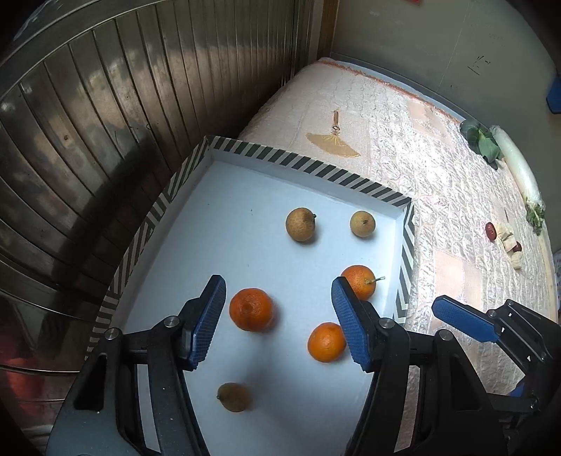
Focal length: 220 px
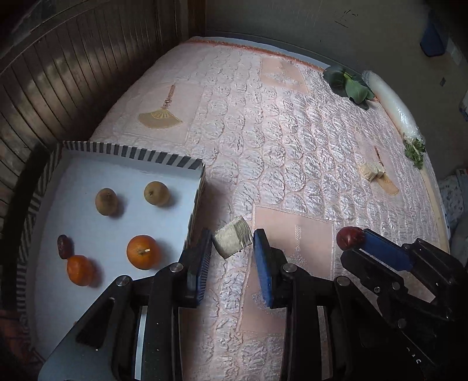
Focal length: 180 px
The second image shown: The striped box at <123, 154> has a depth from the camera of 0.171 m.
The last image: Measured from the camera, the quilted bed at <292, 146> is 0.225 m away.
